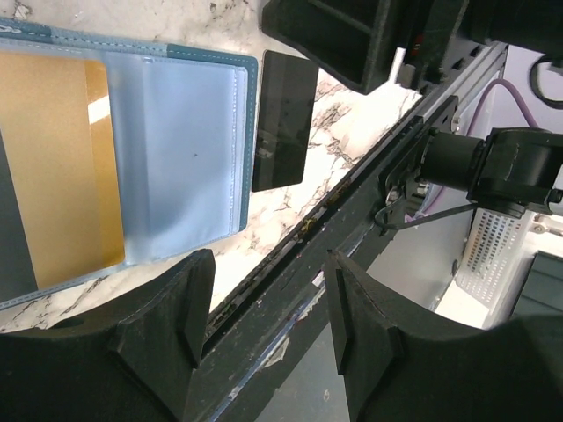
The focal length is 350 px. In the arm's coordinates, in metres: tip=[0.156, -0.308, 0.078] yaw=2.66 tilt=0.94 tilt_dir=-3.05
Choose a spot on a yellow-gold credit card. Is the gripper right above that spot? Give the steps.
Yellow-gold credit card: at (55, 118)
Spot straight below the gripper: (193, 223)
Gap right in the picture ≈ -0.052 m
Gap up in the picture ≈ 0.060 m
Picture right, in the arm's axes = (cos(yaw), sin(yaw)) = (cos(2.66), sin(2.66)) = (-0.886, 0.463)
Picture up, in the arm's axes = (-sin(yaw), cos(yaw)) = (-0.463, -0.886)
Move = gap right * picture right + gap up * picture up = -0.052 * (-0.886, 0.463) + 0.060 * (-0.463, -0.886) = (0.018, -0.077) m
Goal = tip + move = (0.156, -0.308) + (0.018, -0.077) = (0.174, -0.385) m
Distance to move = sqrt(0.018^2 + (-0.077)^2) = 0.079 m
Lined up (within 0.02 m)? 0.079 >= 0.02, so no
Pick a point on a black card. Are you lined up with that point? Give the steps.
Black card: at (288, 75)
Spot straight below the gripper: (193, 223)
Gap right in the picture ≈ 0.085 m
Gap up in the picture ≈ 0.070 m
Picture right, in the arm's axes = (cos(yaw), sin(yaw)) = (cos(2.66), sin(2.66)) = (-0.886, 0.463)
Picture up, in the arm's axes = (-sin(yaw), cos(yaw)) = (-0.463, -0.886)
Move = gap right * picture right + gap up * picture up = 0.085 * (-0.886, 0.463) + 0.070 * (-0.463, -0.886) = (-0.108, -0.023) m
Goal = tip + move = (0.156, -0.308) + (-0.108, -0.023) = (0.048, -0.331) m
Distance to move = sqrt((-0.108)^2 + (-0.023)^2) = 0.110 m
Lined up (within 0.02 m)? 0.110 >= 0.02, so no
